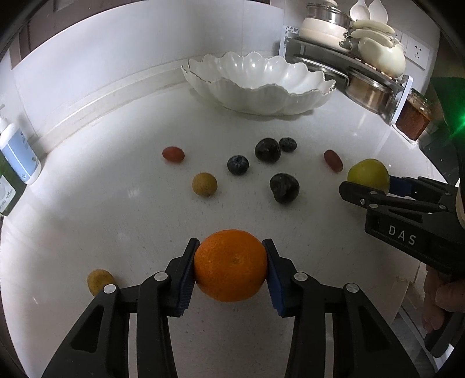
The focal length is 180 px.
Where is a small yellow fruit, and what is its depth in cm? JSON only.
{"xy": [204, 183], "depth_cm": 15.6}
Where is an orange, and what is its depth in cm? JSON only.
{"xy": [230, 261], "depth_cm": 8.5}
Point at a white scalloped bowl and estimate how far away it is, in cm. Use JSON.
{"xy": [250, 84], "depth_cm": 33.3}
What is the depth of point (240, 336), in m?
0.099
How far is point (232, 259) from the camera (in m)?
0.086
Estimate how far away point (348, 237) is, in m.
0.143
